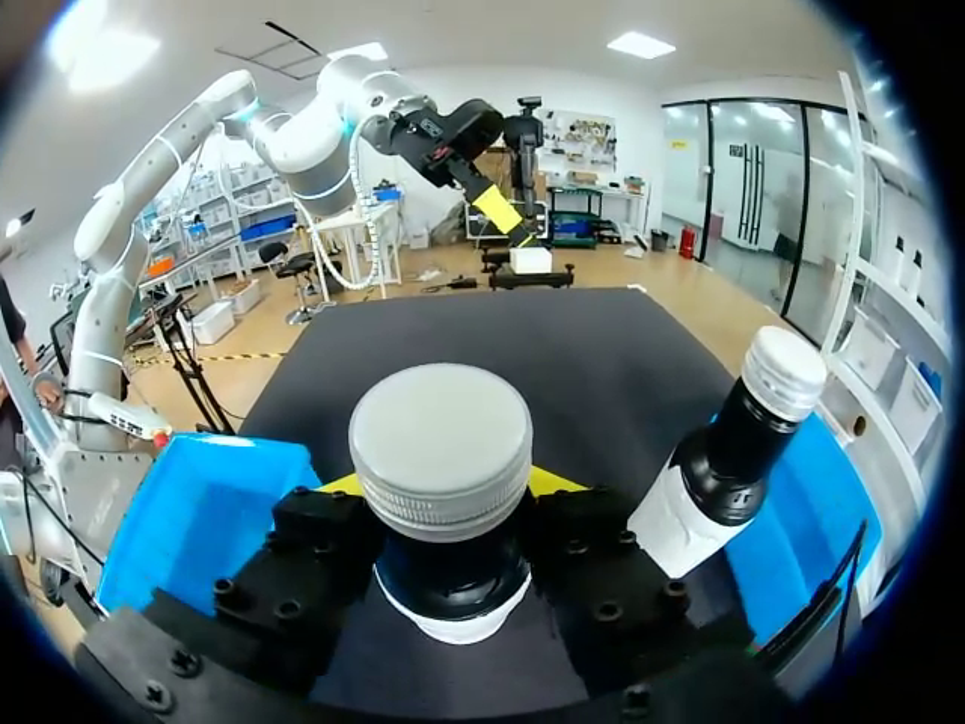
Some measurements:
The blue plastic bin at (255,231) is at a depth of 329.4 cm.
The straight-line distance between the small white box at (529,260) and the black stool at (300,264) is 178.6 cm.
